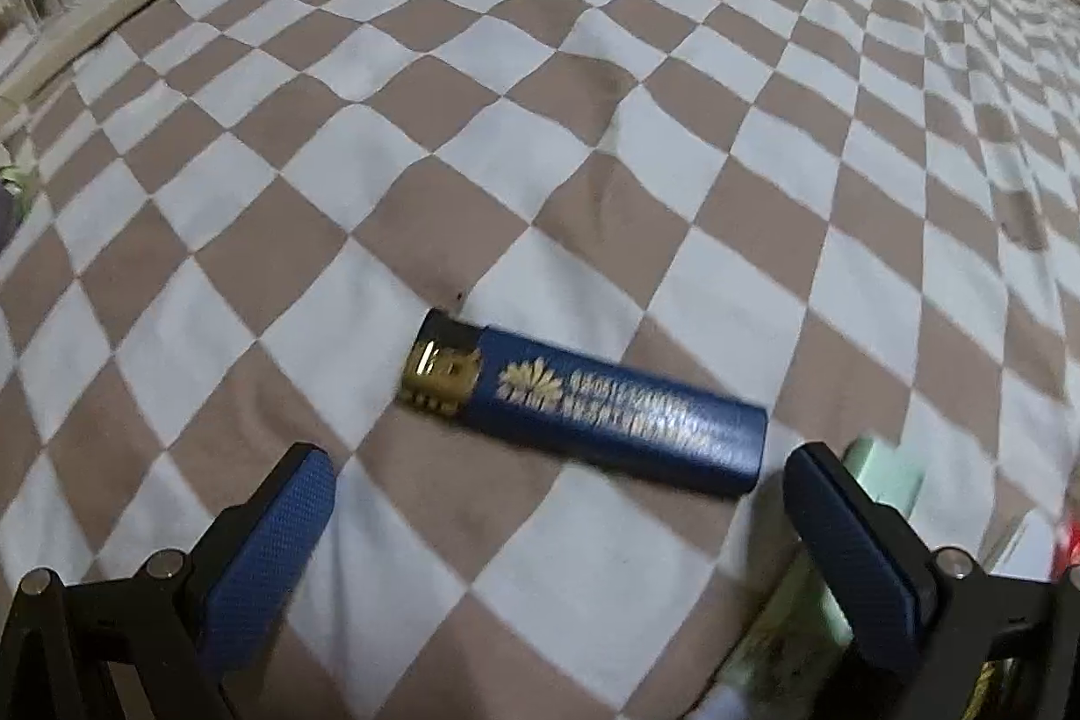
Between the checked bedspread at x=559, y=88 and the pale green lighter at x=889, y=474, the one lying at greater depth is the checked bedspread.
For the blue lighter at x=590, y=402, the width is 22 mm.
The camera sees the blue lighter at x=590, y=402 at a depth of 110 mm.
